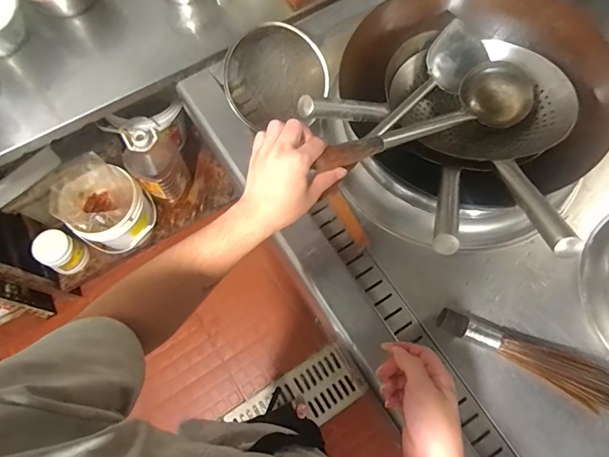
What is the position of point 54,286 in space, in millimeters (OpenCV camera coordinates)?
(-871, 203, 1421)

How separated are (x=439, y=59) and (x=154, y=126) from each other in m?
0.888

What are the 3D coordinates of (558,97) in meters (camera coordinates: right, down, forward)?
(0.466, -0.240, 0.744)

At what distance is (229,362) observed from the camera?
147.2cm

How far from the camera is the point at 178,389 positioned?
4.713ft

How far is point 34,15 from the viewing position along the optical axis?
859mm

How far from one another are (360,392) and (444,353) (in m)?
0.776

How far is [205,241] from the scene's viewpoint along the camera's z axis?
466 mm

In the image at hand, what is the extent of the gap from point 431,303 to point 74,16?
97.8 centimetres

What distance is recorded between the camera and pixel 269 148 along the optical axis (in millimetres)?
492

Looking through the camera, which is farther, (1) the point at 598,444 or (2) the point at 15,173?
(2) the point at 15,173

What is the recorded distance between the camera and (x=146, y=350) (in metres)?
0.458

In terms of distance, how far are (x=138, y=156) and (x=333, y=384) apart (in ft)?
3.278

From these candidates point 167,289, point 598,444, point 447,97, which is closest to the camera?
point 167,289

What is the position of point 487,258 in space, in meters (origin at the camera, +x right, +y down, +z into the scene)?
(0.342, 0.057, 0.755)

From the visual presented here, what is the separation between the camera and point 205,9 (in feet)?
3.043

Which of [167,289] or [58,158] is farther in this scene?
[58,158]

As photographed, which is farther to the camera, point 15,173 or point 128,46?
point 15,173

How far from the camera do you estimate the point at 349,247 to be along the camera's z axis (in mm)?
778

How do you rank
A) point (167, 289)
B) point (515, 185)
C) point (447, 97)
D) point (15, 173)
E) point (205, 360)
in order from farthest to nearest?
point (205, 360)
point (15, 173)
point (447, 97)
point (515, 185)
point (167, 289)

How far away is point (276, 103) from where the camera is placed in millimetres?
898

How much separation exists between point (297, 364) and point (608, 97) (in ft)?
3.935

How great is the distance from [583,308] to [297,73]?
28.59 inches
